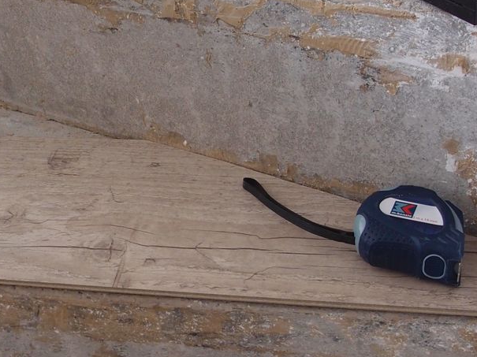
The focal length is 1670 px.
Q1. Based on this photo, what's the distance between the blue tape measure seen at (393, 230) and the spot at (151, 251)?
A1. 20 centimeters.

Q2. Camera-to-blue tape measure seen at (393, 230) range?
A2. 128 centimeters.

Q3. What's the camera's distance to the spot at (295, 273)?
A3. 132 centimeters.

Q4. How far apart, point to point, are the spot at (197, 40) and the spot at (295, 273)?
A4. 22 centimeters.

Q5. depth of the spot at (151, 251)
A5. 137 centimeters.

